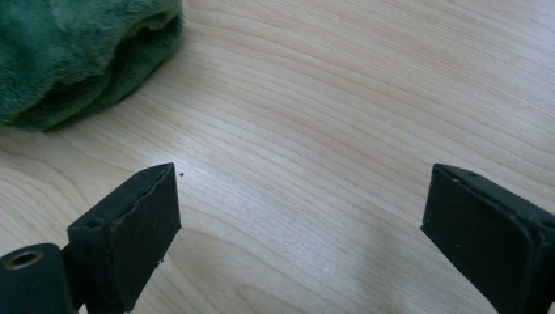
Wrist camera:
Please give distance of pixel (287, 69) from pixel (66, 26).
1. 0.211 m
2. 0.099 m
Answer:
2
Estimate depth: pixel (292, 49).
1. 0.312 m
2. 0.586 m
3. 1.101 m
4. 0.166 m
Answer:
4
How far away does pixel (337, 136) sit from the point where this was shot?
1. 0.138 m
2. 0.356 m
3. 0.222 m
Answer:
1
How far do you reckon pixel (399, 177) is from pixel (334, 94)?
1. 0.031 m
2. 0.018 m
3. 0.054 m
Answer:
3
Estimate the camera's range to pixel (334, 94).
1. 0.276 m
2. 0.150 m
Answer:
2
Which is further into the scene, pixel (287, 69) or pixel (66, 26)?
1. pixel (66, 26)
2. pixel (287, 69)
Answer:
2
